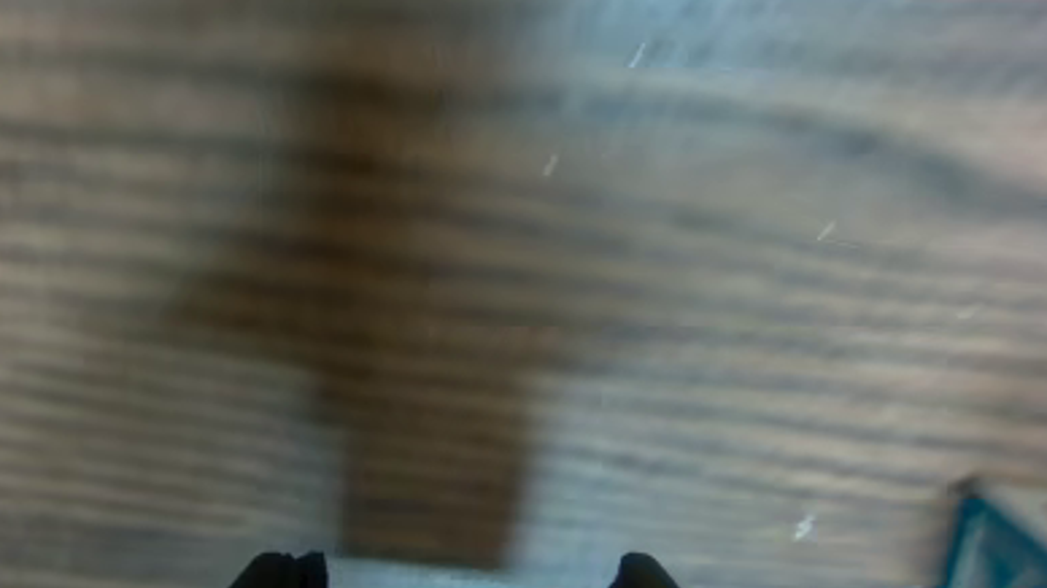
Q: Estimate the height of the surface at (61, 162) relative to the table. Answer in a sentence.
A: Measured up from the table, the surface at (61, 162) is at 0.0 cm.
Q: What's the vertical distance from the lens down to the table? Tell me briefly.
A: The camera is 11.7 cm above the table.
